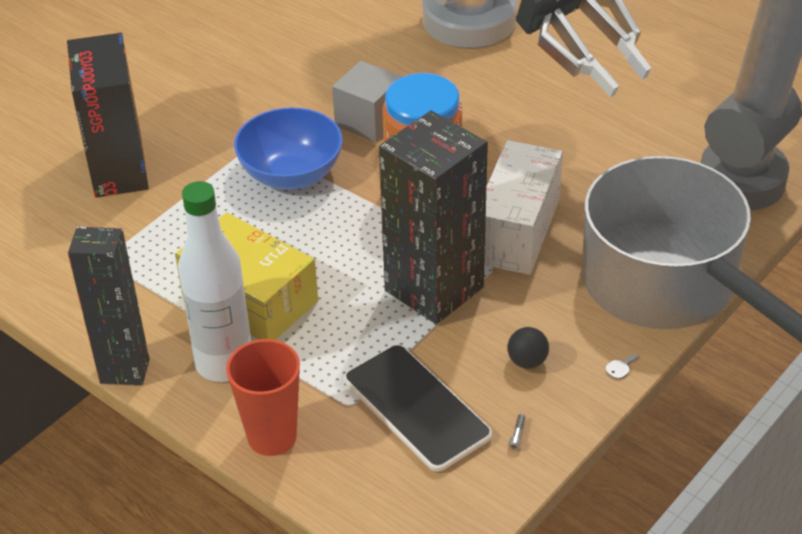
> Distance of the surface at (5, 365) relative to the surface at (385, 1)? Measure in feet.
3.0 feet.
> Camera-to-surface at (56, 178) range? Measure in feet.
5.7 feet.
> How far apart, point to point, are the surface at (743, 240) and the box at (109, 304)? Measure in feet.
2.1 feet.
